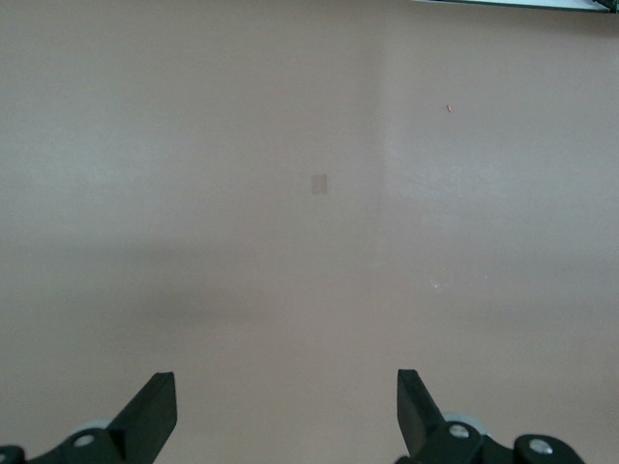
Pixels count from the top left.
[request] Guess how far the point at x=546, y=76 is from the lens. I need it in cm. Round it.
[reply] 56 cm
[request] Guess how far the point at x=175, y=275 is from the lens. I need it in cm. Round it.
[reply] 58 cm
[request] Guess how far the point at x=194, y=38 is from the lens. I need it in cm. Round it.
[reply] 55 cm
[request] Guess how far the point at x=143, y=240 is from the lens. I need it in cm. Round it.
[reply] 58 cm
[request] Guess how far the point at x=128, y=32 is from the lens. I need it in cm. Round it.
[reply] 54 cm
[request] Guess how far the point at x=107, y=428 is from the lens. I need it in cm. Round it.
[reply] 11 cm
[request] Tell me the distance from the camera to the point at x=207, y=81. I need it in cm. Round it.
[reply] 55 cm
